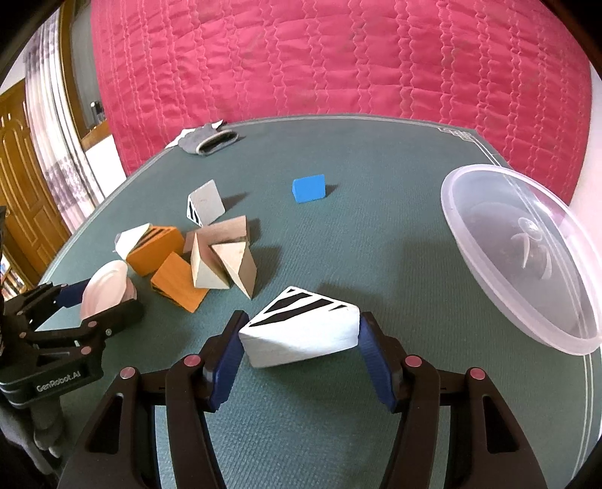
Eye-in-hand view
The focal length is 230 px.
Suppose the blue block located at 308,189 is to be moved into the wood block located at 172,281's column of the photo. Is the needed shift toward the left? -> yes
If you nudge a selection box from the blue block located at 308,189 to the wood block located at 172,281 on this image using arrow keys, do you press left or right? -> left
